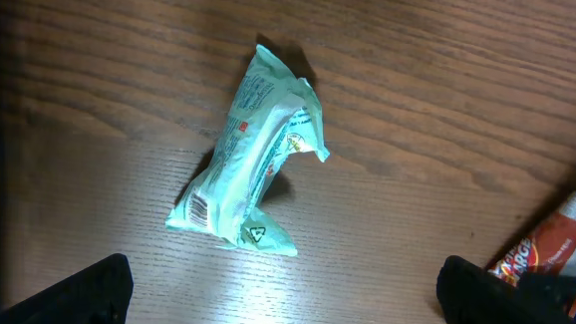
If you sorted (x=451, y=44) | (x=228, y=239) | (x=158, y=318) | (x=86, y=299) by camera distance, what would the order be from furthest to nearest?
(x=158, y=318), (x=451, y=44), (x=228, y=239), (x=86, y=299)

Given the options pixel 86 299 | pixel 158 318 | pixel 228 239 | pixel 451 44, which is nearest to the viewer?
pixel 86 299

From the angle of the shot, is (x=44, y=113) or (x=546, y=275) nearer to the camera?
(x=44, y=113)

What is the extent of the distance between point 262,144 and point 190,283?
0.129 meters

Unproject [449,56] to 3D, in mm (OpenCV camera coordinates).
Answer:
(107, -70, 215)

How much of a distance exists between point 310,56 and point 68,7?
0.145 meters

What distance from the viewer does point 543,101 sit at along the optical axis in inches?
9.04

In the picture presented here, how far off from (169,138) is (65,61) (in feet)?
0.246

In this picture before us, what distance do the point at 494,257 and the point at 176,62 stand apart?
0.275m

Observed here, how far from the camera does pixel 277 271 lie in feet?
0.779

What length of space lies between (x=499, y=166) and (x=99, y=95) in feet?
0.914

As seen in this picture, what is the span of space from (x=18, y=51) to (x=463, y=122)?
11.30 inches

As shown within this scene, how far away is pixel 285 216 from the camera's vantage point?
0.228 m

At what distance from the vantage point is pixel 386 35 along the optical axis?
8.16 inches

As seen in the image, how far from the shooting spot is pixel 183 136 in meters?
0.208

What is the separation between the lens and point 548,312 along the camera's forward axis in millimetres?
63

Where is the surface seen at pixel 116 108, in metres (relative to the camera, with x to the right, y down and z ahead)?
(-0.107, -0.034, 0.199)

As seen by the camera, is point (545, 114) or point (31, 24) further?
point (545, 114)

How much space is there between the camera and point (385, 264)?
246 millimetres

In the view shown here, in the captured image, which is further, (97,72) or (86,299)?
(97,72)

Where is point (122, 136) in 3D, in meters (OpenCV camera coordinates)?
(-0.106, -0.016, 0.203)

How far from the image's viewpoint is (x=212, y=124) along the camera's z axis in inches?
8.18

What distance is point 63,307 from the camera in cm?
6.9
